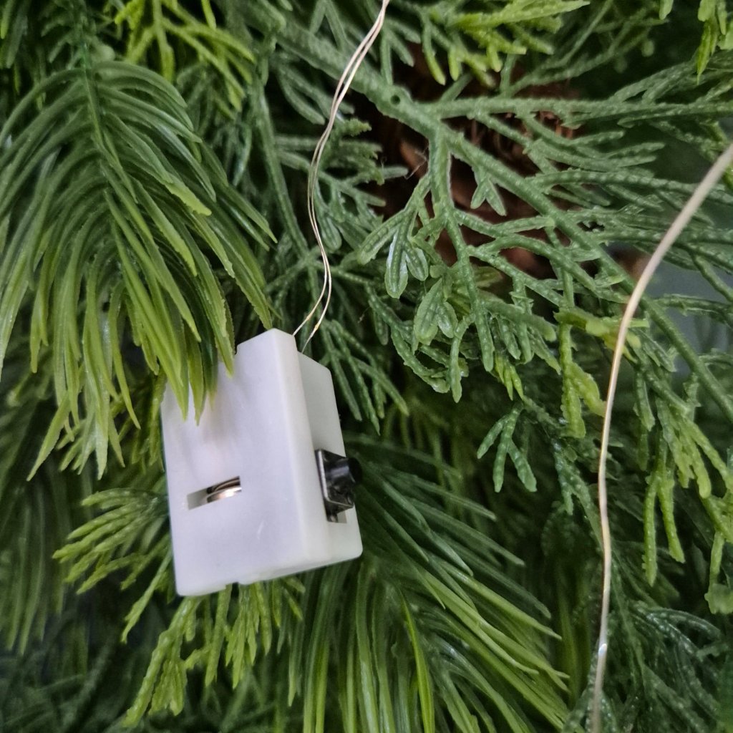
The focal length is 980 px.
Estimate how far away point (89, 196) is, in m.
0.095
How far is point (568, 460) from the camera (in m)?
0.109
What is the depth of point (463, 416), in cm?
12.1
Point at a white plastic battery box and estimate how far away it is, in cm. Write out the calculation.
Pixel: (258, 472)
Endpoints: (240, 582), (282, 331)
Size in the image = √((282 − 240)² + (582 − 331)²) = 254 px
Real size ≈ 2.5 cm
Depth = focal length × real size / size in the image = 980 × 2.5 / 254 = 9.6 cm
